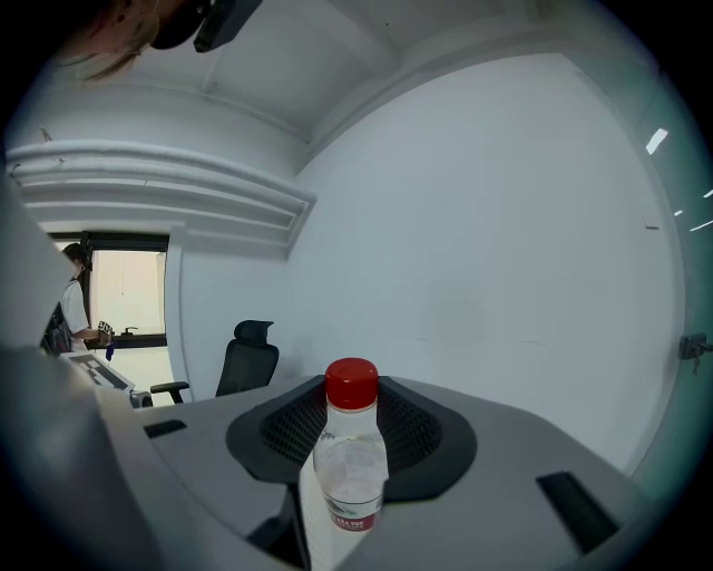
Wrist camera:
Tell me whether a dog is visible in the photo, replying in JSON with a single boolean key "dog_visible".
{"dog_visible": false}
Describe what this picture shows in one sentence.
A wide-angle view of a white-walled room shows a clear bottle with a red top in front of a dark gripper, with a black office chair and a person near a window in the background.
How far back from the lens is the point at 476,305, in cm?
55.1
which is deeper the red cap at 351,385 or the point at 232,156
point at 232,156
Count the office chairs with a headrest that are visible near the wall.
There is one office chair with a headrest.
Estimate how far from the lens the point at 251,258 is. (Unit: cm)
128.5
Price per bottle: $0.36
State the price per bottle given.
$0.36 per bottle
